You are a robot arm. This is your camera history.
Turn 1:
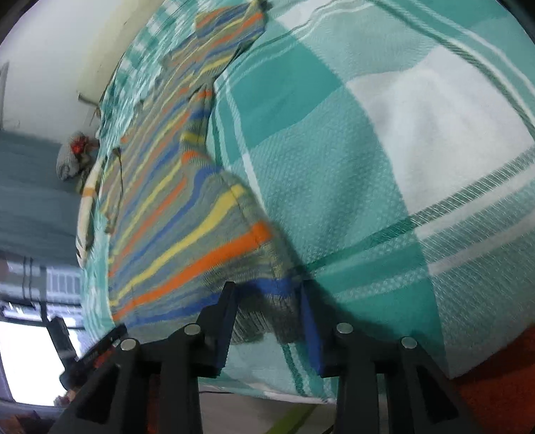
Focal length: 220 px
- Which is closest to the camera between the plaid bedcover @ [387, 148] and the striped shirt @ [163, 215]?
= plaid bedcover
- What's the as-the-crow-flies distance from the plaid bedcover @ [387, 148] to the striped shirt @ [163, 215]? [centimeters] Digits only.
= 18.0
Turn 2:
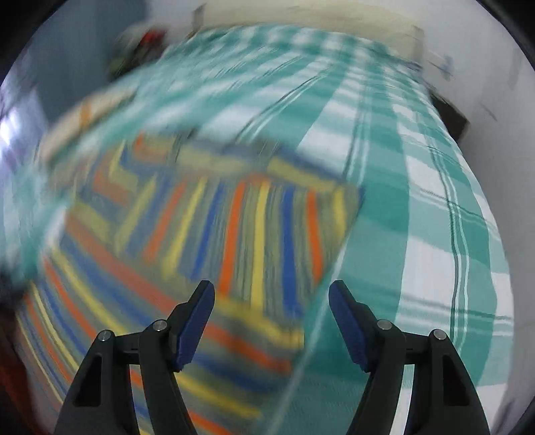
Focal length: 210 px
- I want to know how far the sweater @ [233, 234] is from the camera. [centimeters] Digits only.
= 20.9
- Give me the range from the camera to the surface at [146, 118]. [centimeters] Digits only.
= 38.7
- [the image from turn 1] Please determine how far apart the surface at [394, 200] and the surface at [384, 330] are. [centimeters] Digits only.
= 5.6
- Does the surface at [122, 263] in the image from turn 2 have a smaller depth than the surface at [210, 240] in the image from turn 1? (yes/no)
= No
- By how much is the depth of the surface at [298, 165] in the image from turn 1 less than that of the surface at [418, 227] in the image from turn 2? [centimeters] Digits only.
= 10.5
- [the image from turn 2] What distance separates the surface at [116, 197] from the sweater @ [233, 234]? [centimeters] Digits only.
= 20.1
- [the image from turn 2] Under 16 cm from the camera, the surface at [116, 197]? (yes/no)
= No
